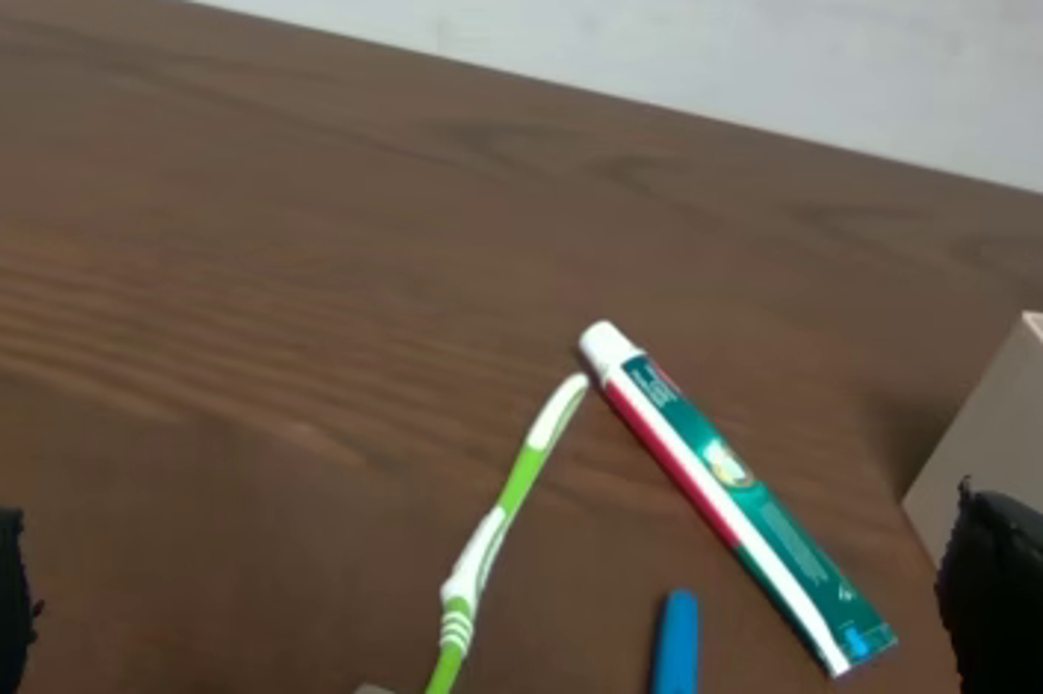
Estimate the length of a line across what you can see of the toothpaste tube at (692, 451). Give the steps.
Real size ≈ 14.4 cm
Opposite edges: (590, 328), (866, 659)
Size in the image = √((866 − 590)² + (659 − 328)²) = 431 px
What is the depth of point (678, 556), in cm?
31.3
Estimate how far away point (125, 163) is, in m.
0.448
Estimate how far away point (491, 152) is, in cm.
52.5
